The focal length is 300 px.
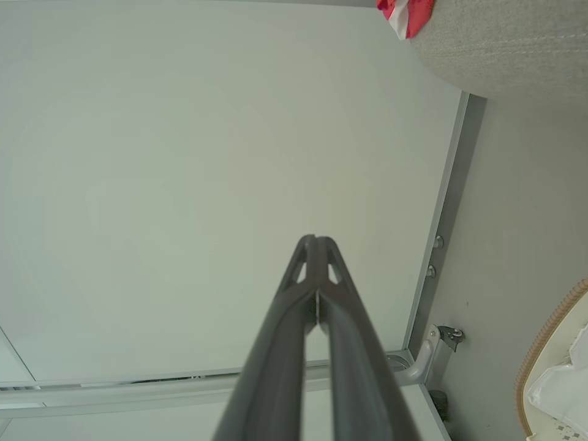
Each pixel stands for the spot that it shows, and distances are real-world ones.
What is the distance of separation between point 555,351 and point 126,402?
101.4cm

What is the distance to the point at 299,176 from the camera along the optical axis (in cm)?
69.5

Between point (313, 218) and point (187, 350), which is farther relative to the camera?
point (187, 350)

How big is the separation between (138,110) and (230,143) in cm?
18.8

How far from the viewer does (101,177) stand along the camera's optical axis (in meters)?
0.675

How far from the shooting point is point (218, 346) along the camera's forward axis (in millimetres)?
887

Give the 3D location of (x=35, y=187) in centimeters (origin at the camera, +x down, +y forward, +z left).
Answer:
(-7.3, 66.9, 56.6)

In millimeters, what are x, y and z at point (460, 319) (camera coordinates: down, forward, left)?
(275, 788, -467)

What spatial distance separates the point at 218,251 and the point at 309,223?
24.0 centimetres

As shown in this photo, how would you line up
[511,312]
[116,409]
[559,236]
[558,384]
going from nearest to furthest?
1. [558,384]
2. [559,236]
3. [511,312]
4. [116,409]

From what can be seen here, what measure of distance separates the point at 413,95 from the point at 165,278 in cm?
73.2

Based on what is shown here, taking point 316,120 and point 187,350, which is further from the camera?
point 187,350

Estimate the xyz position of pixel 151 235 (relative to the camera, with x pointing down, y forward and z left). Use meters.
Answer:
(0.037, 0.734, 0.342)

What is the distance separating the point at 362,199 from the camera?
721 mm

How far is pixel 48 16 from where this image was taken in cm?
55.3

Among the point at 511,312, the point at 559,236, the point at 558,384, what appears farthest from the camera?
the point at 511,312

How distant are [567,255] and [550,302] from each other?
9.4 cm

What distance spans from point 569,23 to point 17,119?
84.7cm

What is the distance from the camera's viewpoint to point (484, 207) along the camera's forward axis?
714 millimetres

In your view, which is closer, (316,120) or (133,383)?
(316,120)

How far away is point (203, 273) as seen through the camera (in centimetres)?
78.2

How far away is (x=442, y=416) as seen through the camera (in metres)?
0.824

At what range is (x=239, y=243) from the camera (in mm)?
756
